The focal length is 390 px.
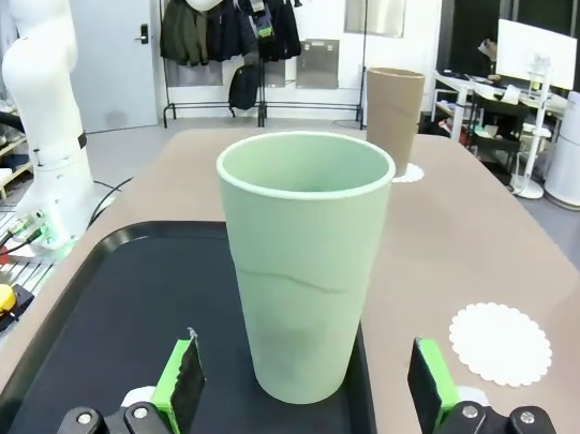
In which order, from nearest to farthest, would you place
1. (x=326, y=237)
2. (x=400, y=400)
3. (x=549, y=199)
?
(x=326, y=237), (x=400, y=400), (x=549, y=199)

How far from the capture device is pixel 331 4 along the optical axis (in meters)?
3.404

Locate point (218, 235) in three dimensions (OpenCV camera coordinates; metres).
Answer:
(-0.078, 0.019, 0.420)

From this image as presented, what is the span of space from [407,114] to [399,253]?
226mm

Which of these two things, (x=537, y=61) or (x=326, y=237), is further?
(x=537, y=61)

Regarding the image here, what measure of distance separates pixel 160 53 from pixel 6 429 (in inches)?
155.01

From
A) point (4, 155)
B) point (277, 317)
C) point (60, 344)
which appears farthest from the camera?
point (4, 155)

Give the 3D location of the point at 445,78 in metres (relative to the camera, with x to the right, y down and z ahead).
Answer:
(1.209, -1.101, 2.767)

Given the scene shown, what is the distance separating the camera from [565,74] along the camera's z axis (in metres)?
2.219

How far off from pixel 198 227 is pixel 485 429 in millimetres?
374

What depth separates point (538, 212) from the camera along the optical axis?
231.0 cm

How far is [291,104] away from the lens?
391.5 centimetres

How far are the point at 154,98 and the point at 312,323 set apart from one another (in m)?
4.028

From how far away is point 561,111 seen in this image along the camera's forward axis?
96.12 inches

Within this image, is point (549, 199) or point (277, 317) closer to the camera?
point (277, 317)

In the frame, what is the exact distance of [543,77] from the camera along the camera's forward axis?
7.529 feet

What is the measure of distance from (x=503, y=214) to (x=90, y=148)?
3679mm

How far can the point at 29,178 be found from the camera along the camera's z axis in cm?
285.2

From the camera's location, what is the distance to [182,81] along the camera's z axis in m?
3.819

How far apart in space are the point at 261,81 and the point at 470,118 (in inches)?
79.73

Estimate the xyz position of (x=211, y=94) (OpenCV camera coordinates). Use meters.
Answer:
(-0.818, -1.285, 3.899)

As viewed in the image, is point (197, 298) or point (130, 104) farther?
point (130, 104)

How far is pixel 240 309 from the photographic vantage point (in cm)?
32.2
